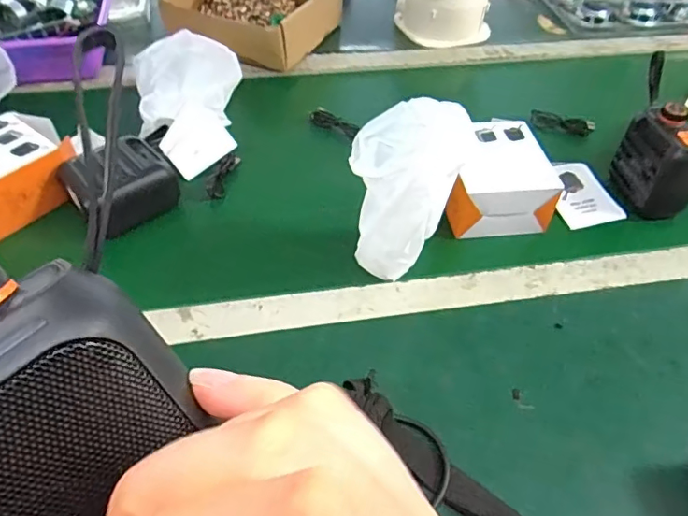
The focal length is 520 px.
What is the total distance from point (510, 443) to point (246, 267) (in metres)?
0.355

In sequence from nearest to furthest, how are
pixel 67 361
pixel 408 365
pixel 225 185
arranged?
1. pixel 67 361
2. pixel 408 365
3. pixel 225 185

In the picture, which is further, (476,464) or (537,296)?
(537,296)

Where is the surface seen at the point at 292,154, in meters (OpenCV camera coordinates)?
(-0.079, -0.157, 0.794)

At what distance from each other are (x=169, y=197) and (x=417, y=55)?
434 mm

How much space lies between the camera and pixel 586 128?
25.91 inches

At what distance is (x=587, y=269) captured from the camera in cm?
50.2

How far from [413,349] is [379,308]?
4.9 centimetres

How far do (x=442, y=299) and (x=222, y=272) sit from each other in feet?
0.879

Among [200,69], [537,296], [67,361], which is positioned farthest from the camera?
[200,69]

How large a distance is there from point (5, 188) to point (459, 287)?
1.454 feet

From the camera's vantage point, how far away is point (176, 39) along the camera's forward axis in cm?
66.4

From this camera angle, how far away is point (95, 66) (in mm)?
706

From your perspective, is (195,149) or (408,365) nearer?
(408,365)

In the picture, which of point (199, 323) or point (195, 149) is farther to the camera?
point (195, 149)

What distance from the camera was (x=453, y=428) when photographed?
15.61 inches

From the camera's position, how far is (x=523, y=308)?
1.537 feet

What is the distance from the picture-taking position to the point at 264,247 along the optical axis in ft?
2.029

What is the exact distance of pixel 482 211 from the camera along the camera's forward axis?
1.680ft

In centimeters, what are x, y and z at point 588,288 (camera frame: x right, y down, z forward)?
(22.8, 2.8, 48.5)

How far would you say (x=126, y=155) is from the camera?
0.523m

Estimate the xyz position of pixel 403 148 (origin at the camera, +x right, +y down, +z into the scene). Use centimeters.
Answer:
(5.1, -9.4, 44.5)

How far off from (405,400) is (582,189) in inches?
13.32
